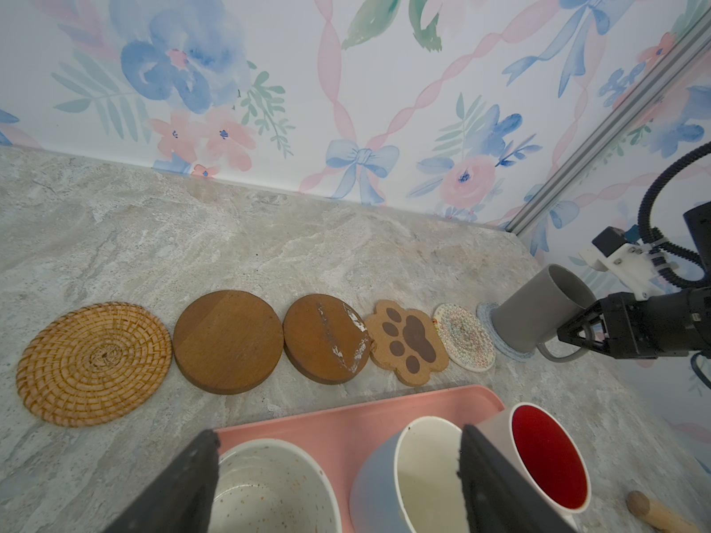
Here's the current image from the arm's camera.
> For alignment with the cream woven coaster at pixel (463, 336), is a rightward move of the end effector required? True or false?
True
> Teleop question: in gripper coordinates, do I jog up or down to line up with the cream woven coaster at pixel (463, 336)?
To aim directly at the cream woven coaster at pixel (463, 336), the end effector must shift, in its own frame, down.
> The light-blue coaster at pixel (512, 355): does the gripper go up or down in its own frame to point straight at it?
In the gripper's frame, the vertical direction toward the light-blue coaster at pixel (512, 355) is down.
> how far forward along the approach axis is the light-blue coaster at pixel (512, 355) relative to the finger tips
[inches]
That'd be 11.2 in.
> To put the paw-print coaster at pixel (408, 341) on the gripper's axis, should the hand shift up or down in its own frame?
In gripper coordinates, pointing straight at the paw-print coaster at pixel (408, 341) requires the gripper to move down.
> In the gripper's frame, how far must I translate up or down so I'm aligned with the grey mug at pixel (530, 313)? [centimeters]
For the arm to point straight at the grey mug at pixel (530, 313), its up/down shift in the gripper's frame is 16.1 cm down.
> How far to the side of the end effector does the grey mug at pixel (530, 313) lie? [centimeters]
28.8 cm to the right to line up with the grey mug at pixel (530, 313).
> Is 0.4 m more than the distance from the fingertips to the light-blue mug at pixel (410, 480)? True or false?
True
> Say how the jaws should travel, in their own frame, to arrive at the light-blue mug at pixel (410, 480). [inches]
The fingertips will meet the light-blue mug at pixel (410, 480) after a gripper-frame move of 2.6 in to the right, 7.3 in down and 3.7 in forward.
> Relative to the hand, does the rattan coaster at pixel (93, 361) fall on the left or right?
Should be left.
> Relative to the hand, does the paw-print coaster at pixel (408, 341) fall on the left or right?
Right for the paw-print coaster at pixel (408, 341).
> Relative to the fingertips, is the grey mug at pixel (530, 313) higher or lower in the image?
In the image, the grey mug at pixel (530, 313) appears higher than the fingertips.
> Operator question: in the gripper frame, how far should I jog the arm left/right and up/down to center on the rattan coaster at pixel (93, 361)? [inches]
The sideways and vertical offset from the gripper's axis to the rattan coaster at pixel (93, 361) is 8.0 in to the left and 3.5 in down.
